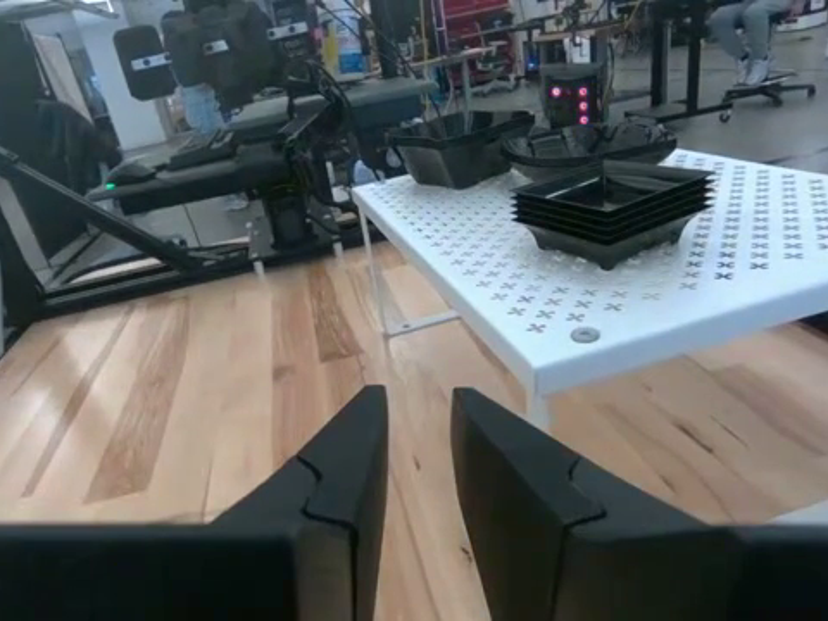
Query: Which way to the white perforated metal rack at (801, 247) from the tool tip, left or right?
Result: right
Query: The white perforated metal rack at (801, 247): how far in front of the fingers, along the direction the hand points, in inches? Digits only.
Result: 5
